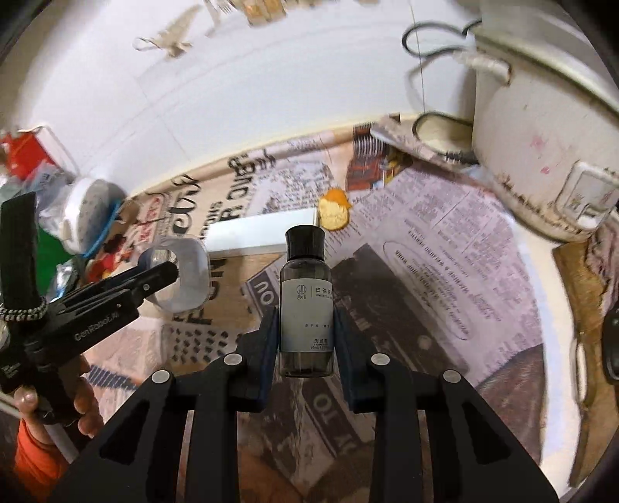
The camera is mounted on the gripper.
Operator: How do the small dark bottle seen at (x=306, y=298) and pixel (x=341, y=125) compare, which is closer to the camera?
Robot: small dark bottle seen at (x=306, y=298)
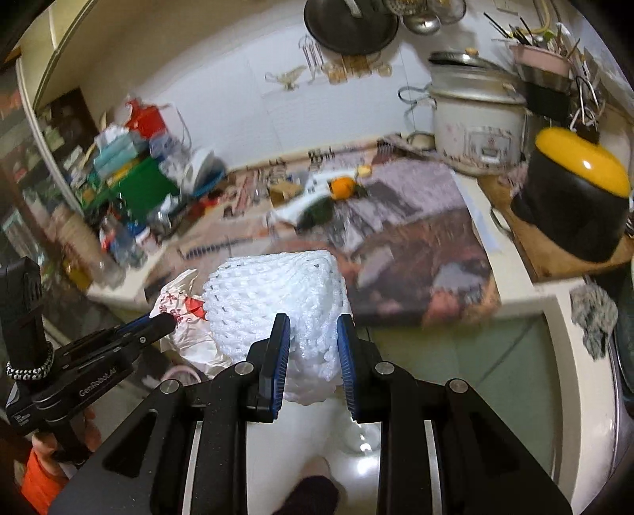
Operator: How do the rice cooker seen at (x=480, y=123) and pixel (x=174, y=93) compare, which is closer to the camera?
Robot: rice cooker seen at (x=480, y=123)
